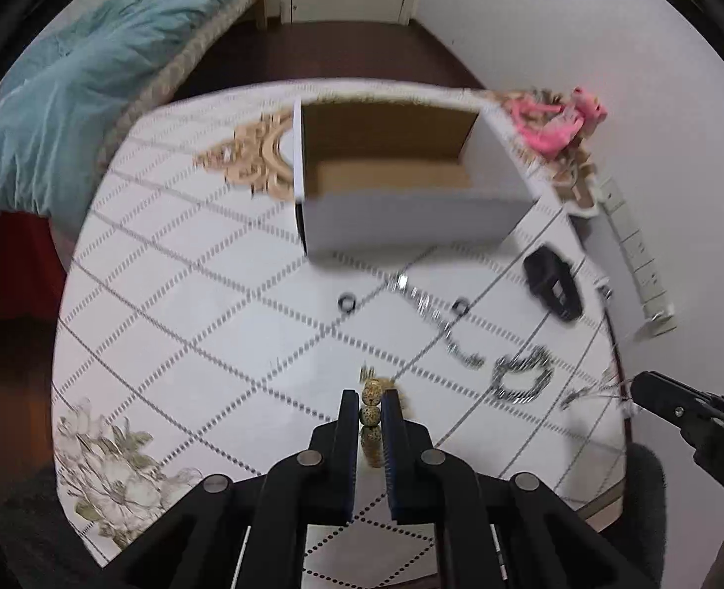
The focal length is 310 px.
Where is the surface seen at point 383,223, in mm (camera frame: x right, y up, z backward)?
(16, 51, -215)

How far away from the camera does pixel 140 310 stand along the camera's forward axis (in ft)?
0.68

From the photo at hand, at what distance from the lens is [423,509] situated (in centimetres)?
5.8

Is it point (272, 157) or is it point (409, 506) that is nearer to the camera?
point (409, 506)

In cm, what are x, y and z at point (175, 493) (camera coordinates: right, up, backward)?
(-13.9, -14.3, -15.7)

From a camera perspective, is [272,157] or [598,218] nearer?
[272,157]

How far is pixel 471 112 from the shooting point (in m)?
0.25

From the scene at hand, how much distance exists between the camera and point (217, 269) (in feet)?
0.75

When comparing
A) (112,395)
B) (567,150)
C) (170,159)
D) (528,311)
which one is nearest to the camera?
(112,395)

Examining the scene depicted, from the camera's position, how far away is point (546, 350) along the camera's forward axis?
0.23 meters

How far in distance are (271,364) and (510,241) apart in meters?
0.24

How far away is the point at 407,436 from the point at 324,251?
0.591 feet

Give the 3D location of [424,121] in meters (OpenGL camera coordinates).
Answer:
(0.059, 0.170, -0.259)

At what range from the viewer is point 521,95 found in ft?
2.49

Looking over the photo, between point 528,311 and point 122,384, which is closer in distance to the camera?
point 122,384

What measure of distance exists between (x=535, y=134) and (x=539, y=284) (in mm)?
767

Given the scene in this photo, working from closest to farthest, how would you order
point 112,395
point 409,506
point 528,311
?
1. point 409,506
2. point 112,395
3. point 528,311

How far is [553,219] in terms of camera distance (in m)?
0.29

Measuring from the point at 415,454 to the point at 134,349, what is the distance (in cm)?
23.5

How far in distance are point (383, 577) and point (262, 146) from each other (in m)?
0.41

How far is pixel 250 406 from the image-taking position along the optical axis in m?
0.19

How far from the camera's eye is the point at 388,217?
209 mm

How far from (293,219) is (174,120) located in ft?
0.89
